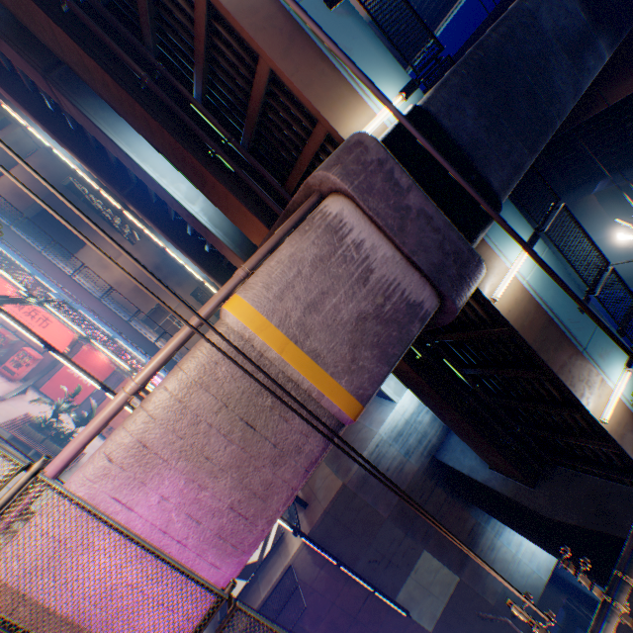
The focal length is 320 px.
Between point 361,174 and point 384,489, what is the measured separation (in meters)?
15.8

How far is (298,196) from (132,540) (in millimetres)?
6225

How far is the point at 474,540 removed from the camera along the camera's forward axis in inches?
707

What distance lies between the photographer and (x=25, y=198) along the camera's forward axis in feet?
129

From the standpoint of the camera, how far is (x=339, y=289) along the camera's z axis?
593 centimetres

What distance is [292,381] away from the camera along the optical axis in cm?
561

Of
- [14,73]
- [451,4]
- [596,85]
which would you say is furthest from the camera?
[14,73]

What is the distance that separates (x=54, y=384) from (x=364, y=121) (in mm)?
26010

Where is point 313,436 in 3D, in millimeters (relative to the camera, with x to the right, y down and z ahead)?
(-62, 2149, 5660)

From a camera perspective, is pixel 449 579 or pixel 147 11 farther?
pixel 449 579

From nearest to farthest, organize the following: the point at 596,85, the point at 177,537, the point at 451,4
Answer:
the point at 177,537 → the point at 596,85 → the point at 451,4

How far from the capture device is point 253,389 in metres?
5.39

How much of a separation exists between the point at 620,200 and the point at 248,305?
22908 millimetres

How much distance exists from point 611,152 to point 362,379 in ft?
72.7

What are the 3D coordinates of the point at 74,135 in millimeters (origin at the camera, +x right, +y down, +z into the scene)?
(-17430, -13010, 22812)

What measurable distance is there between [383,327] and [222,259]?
2177 cm

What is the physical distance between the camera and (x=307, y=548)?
1500cm

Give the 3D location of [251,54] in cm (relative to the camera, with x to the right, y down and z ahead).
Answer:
(-150, -606, 733)

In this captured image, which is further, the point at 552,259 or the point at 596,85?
the point at 596,85

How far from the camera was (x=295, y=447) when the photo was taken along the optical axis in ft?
18.2

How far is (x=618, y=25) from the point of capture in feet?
30.4

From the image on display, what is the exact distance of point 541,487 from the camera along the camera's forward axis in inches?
487
